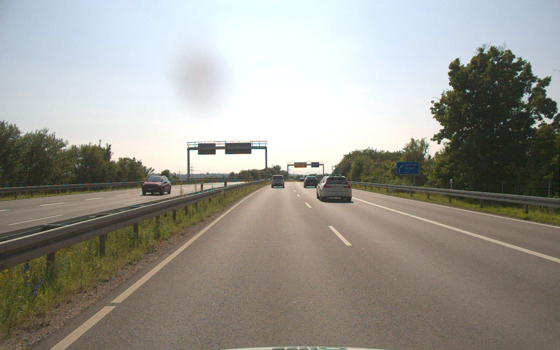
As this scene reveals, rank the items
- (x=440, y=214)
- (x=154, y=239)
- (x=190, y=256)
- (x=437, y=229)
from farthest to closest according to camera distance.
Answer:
1. (x=440, y=214)
2. (x=437, y=229)
3. (x=154, y=239)
4. (x=190, y=256)

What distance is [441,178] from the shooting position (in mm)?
35812

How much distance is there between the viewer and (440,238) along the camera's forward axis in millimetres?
11368

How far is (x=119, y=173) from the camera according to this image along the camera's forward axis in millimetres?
64250

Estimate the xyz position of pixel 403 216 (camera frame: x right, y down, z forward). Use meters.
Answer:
(4.40, 1.57, 17.41)

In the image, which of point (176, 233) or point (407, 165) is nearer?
point (176, 233)

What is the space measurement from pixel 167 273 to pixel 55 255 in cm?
163

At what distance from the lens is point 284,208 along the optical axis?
20.9 m

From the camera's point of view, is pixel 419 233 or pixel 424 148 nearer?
pixel 419 233

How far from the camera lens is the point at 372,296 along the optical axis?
5.97 metres

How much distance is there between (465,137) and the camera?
2977cm

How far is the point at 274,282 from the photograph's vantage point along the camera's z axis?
22.1ft

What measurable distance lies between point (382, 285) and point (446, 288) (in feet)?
2.80

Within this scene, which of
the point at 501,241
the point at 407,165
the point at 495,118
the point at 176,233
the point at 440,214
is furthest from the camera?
the point at 407,165

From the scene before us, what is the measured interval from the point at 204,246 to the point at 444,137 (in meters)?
25.0

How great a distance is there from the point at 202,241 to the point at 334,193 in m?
16.5

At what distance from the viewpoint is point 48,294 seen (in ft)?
18.6

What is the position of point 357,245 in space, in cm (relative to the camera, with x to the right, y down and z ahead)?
(160, 153, 1037)

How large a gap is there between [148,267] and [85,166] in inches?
1934

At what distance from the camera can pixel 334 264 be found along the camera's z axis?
8.11 metres

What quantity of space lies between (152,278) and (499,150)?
25.0 meters

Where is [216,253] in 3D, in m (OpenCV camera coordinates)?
(-1.30, 1.49, 9.00)

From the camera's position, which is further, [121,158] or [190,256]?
[121,158]
